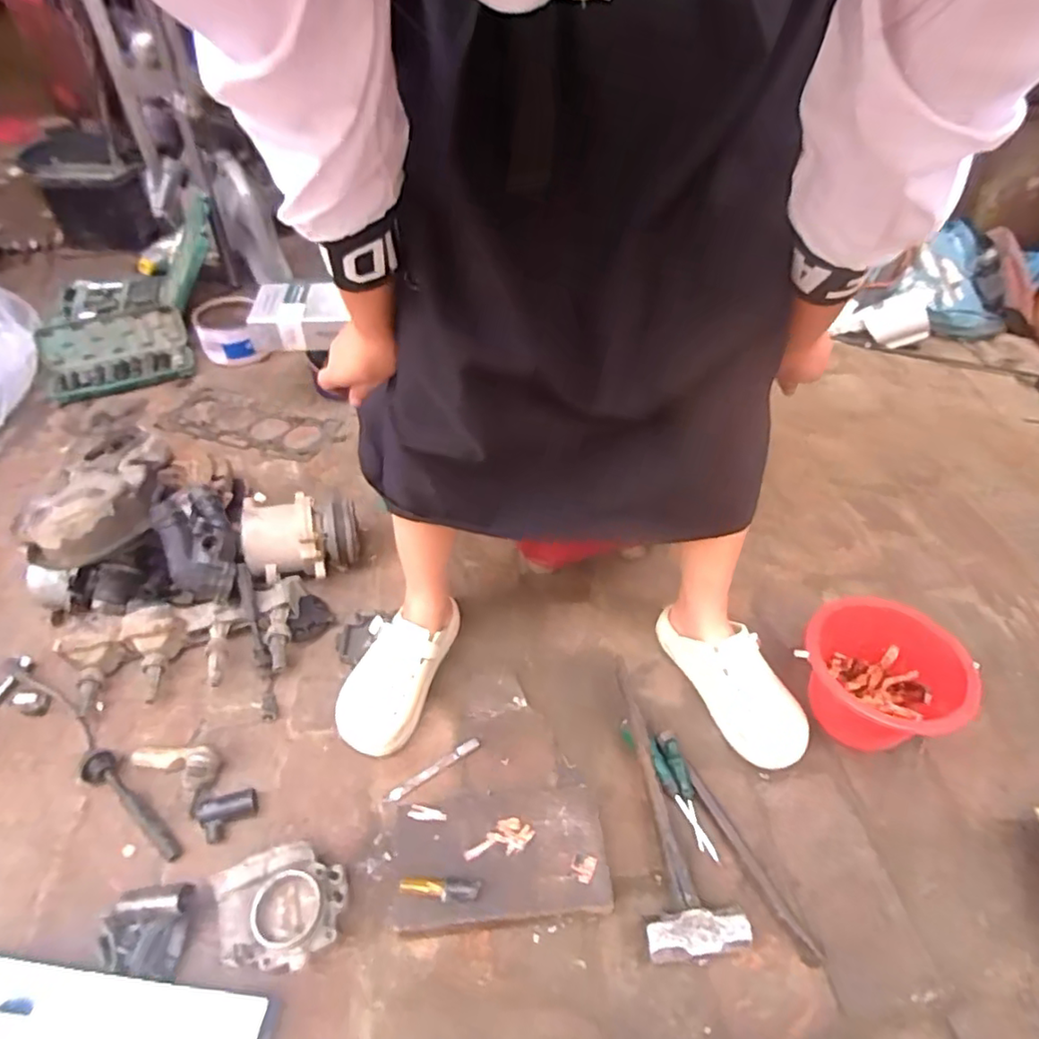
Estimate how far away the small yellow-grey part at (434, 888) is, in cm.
61.5
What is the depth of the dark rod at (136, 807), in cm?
71.6
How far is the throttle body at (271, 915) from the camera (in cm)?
63.5
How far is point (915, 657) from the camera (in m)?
0.71
